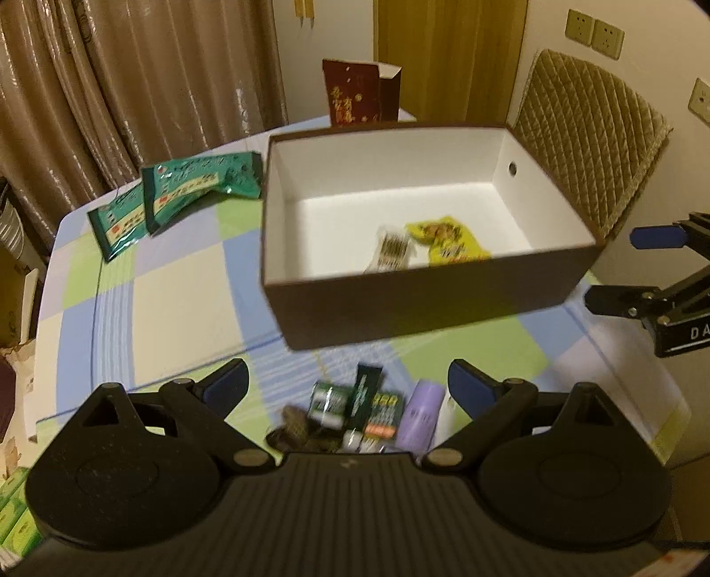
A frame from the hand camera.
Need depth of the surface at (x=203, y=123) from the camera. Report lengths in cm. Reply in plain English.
Measured from the camera, the surface at (x=203, y=123) is 113.4 cm away.
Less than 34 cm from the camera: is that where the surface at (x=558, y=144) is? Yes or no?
no
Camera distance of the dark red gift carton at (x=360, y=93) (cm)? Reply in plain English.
Measured from the camera, the dark red gift carton at (x=360, y=93) is 43.7 cm away.
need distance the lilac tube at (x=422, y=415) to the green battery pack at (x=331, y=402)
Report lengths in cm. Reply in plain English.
The lilac tube at (x=422, y=415) and the green battery pack at (x=331, y=402) are 7.5 cm apart.
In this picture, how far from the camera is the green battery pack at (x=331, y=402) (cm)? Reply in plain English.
Measured from the camera, the green battery pack at (x=331, y=402) is 25.4 cm away.
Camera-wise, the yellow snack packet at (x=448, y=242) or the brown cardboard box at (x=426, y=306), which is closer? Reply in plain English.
Between the yellow snack packet at (x=448, y=242) and the brown cardboard box at (x=426, y=306), the one closer to the camera is the brown cardboard box.
